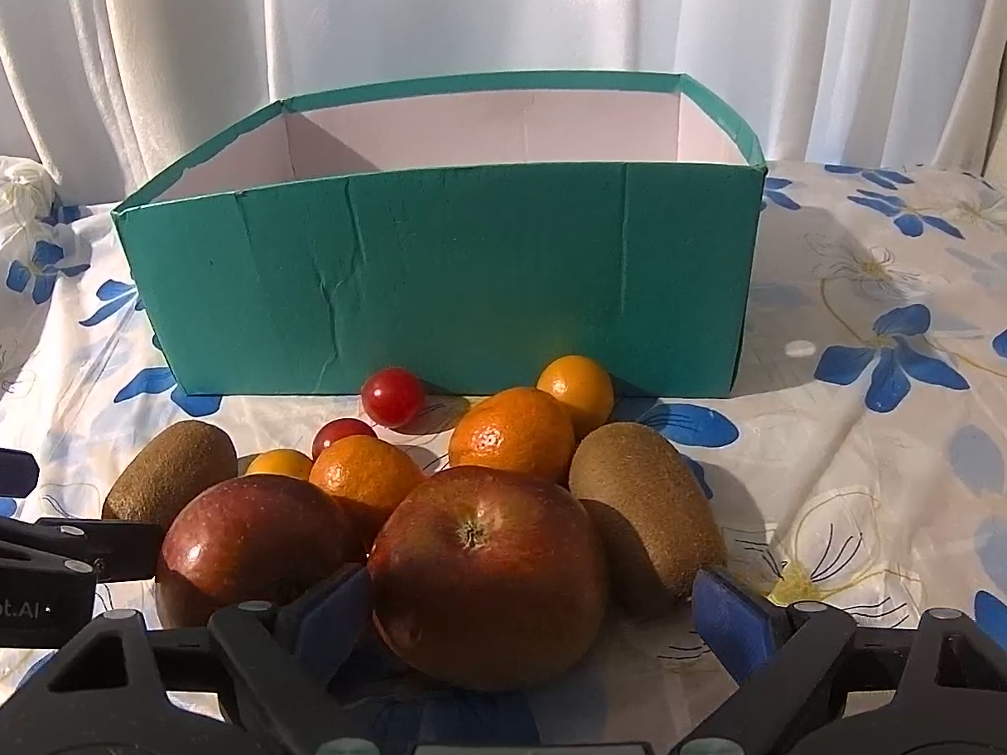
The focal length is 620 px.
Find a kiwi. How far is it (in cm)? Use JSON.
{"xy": [648, 508], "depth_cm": 18.3}
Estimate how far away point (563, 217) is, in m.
0.214
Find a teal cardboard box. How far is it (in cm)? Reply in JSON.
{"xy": [464, 232], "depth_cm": 22.0}
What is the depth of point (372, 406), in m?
0.254
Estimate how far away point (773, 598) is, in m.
0.188
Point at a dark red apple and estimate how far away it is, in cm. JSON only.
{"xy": [487, 568], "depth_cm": 14.7}
